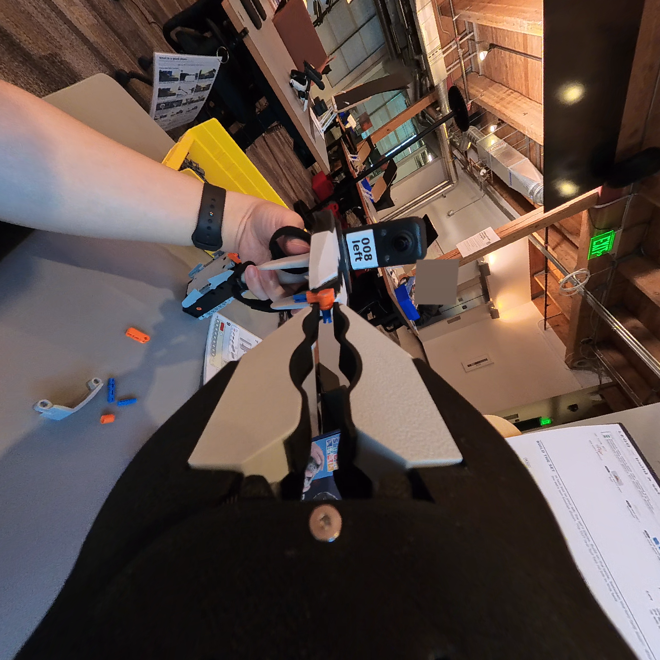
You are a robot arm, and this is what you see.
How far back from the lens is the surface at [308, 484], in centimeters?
43.0 cm

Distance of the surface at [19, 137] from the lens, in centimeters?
19.5 cm

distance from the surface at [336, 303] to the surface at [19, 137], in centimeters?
26.1 cm

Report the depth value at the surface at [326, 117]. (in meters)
1.866 m

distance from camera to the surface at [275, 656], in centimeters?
3.7 cm

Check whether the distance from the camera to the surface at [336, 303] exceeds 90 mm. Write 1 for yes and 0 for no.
1

